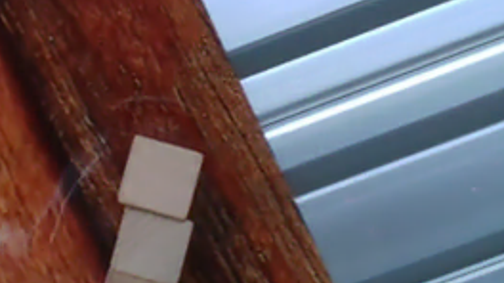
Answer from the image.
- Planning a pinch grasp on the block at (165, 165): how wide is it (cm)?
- 2.0 cm
